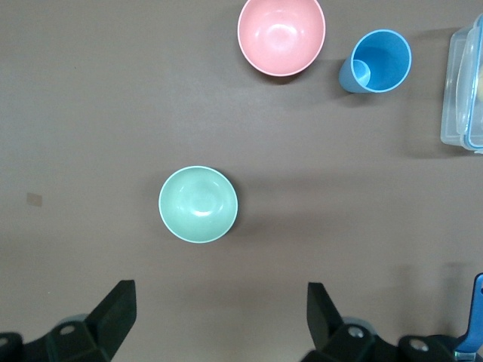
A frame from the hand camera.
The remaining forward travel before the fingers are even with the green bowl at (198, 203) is 38 cm.
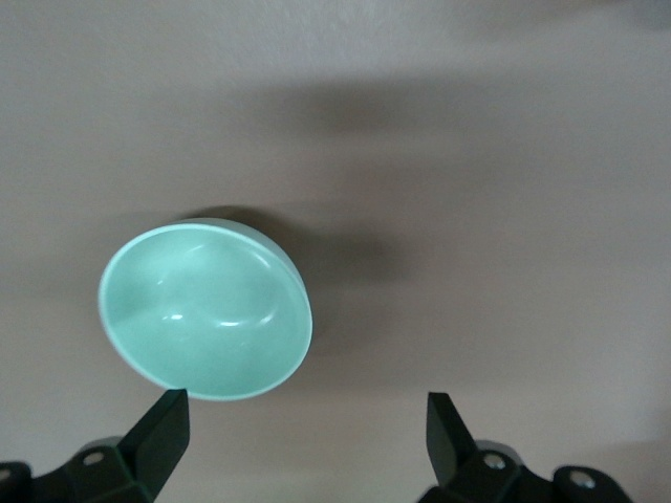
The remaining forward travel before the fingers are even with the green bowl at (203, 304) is 15 cm.
